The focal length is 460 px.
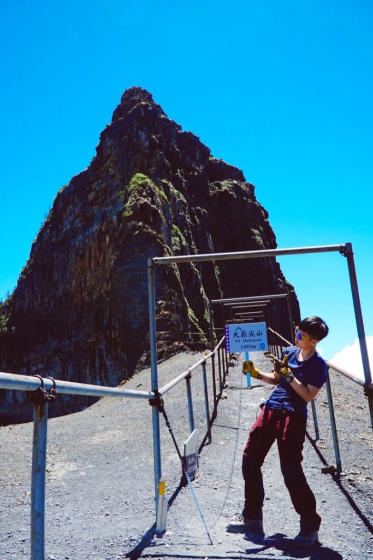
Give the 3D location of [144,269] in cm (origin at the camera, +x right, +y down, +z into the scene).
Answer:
(-260, -67, 2853)

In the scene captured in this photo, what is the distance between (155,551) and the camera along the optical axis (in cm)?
312

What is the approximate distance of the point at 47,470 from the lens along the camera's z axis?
6.01m

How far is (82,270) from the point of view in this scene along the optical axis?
45375 millimetres

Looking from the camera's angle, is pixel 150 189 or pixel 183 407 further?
pixel 150 189

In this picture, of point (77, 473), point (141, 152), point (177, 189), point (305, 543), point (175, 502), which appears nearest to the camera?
point (305, 543)

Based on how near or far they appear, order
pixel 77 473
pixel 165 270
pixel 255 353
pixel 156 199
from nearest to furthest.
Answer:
pixel 77 473 → pixel 255 353 → pixel 165 270 → pixel 156 199

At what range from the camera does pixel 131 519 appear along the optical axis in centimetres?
386

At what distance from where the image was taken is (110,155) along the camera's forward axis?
160 feet

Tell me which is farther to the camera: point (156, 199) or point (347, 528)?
point (156, 199)

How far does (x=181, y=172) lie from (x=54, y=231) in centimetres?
1889

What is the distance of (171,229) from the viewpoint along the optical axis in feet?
125

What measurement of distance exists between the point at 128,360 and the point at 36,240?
129 ft

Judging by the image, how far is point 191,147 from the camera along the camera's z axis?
69.8 metres

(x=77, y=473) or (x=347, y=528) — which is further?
(x=77, y=473)

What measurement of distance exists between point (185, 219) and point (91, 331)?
68.5 ft

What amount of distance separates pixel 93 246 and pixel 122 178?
7.25m

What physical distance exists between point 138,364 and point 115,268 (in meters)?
7.06

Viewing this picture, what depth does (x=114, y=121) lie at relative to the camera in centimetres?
5484

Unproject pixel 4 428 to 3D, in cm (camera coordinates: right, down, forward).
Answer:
(-422, 344, 1057)

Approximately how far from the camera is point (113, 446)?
7.48m

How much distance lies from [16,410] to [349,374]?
49491 mm

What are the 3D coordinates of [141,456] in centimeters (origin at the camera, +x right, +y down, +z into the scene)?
(-65, 254, 656)
